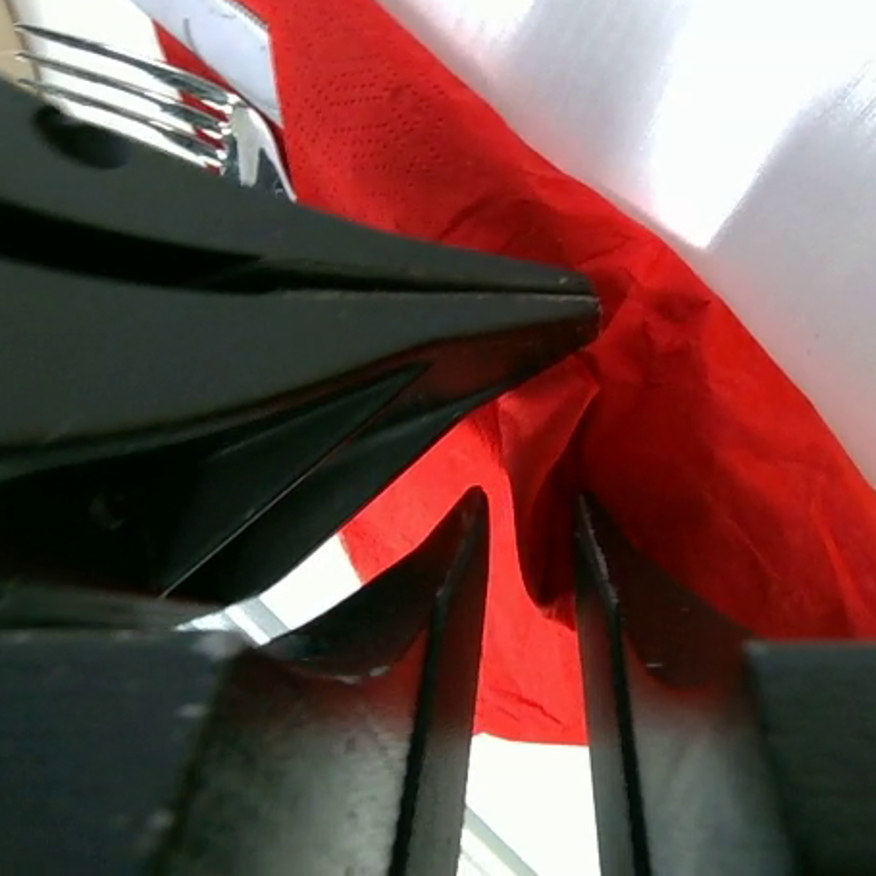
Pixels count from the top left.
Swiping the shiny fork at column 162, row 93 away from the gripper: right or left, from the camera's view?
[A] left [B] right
[A]
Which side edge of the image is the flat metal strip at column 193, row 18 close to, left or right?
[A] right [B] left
[B]
